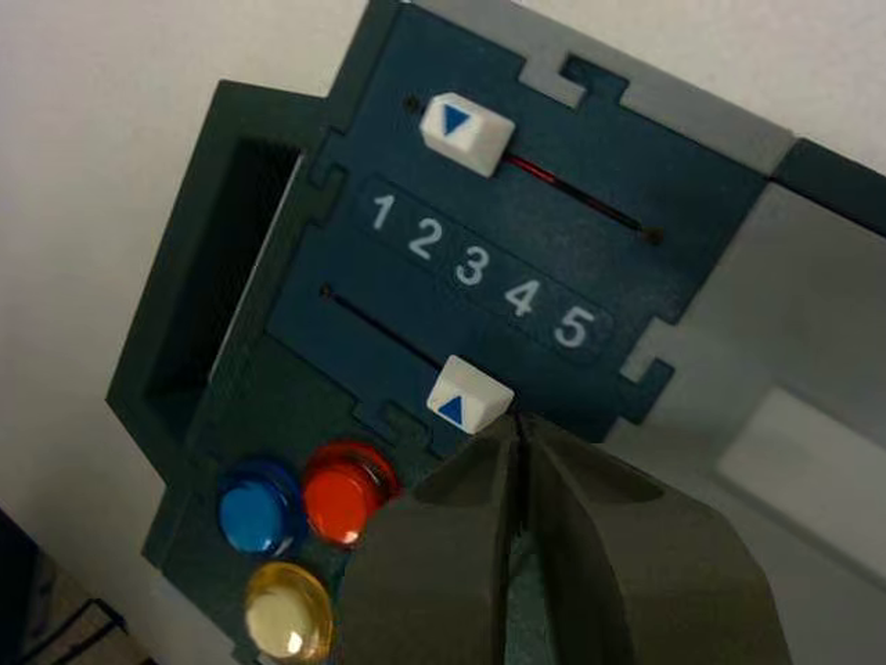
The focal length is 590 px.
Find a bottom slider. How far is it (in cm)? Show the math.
Position in the image: (471, 392)
Opposite edges: (453, 424), (484, 373)
Apparent span = sqrt((484 - 453)^2 + (424 - 373)^2) = 60 px
True span ≈ 1.5 cm
Depth = focal length * true span / apparent span = 590 * 1.5 / 60 = 14.8 cm
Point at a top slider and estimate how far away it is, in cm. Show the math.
Position in the image: (468, 133)
Opposite edges: (425, 112), (505, 152)
Apparent span = sqrt((505 - 425)^2 + (152 - 112)^2) = 89 px
True span ≈ 2.0 cm
Depth = focal length * true span / apparent span = 590 * 2.0 / 89 = 13.3 cm
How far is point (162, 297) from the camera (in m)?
0.186
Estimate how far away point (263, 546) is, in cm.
17.4
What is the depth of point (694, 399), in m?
0.135
